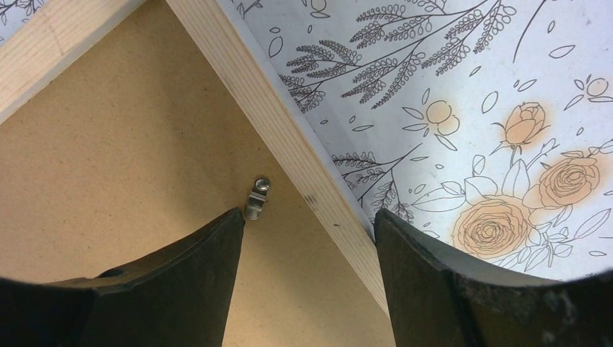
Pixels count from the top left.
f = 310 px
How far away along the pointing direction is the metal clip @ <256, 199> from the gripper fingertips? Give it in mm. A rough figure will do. approximately 5 millimetres
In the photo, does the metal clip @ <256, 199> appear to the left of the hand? yep
